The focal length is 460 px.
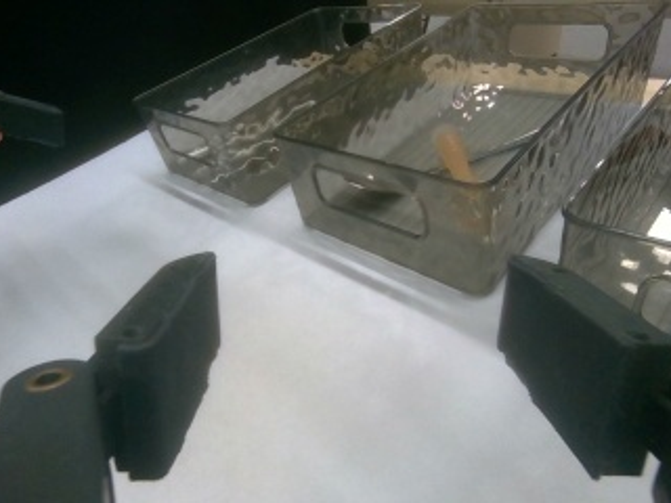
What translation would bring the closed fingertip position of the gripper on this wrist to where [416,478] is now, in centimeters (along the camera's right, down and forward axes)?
(2.9, 8.9, 8.0)

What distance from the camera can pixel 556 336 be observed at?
3.21 inches

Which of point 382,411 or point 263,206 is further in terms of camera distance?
point 263,206

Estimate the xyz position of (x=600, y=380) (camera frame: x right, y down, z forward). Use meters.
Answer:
(0.041, 0.020, 0.071)

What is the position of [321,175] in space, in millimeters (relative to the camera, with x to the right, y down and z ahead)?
(-9, -49, 293)

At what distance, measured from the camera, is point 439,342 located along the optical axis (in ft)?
0.793

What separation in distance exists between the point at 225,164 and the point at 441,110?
0.212m

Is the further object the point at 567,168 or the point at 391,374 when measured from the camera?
the point at 567,168

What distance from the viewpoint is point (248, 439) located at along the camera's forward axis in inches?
8.68

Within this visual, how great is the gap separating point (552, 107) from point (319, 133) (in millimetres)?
214

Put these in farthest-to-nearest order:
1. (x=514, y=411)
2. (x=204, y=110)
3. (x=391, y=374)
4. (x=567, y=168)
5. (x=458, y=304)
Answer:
(x=204, y=110)
(x=567, y=168)
(x=458, y=304)
(x=391, y=374)
(x=514, y=411)

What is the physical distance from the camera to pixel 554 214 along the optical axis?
0.296 m

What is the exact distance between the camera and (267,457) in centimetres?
21.1

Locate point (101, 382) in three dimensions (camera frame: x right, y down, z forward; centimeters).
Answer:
(-3.4, 1.9, 6.5)

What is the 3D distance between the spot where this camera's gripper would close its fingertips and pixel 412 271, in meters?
0.177

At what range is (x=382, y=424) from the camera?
0.701ft

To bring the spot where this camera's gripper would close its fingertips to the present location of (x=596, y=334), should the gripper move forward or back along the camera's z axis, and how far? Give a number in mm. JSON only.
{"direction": "back", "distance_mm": 41}

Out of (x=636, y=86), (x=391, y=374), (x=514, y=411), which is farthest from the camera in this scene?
(x=636, y=86)

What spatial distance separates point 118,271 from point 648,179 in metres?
0.371

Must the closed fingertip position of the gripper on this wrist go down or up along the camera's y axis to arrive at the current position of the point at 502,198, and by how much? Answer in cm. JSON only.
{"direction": "up", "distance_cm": 3.2}

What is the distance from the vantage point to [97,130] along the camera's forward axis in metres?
0.620

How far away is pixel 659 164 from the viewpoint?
0.296m

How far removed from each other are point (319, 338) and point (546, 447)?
0.122 m

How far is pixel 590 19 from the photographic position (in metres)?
0.366

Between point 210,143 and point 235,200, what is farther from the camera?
point 235,200

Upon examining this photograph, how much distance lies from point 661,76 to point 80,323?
20.24 inches

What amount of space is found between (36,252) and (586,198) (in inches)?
16.46
